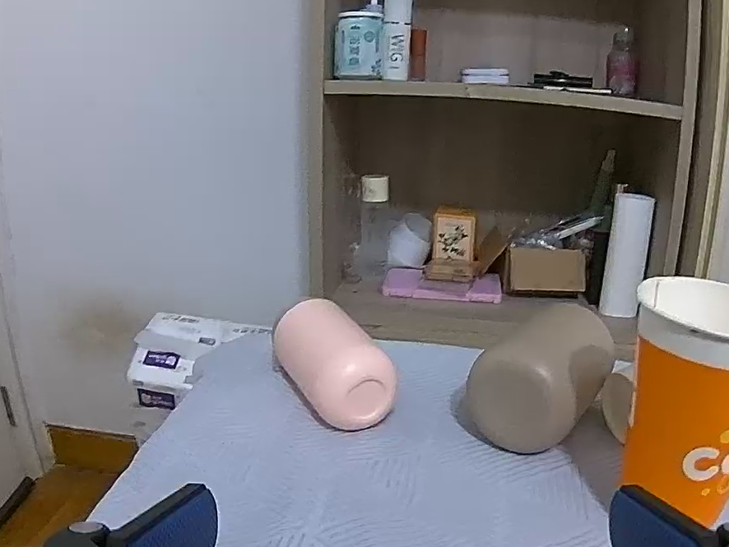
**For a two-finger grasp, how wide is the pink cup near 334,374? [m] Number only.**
0.062

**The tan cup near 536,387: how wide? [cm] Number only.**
7.3

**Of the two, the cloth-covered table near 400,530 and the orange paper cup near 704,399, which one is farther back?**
cloth-covered table

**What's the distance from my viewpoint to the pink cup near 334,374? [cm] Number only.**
38.5

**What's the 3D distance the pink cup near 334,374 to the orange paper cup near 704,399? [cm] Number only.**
22.2

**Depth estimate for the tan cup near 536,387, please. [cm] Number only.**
36.3

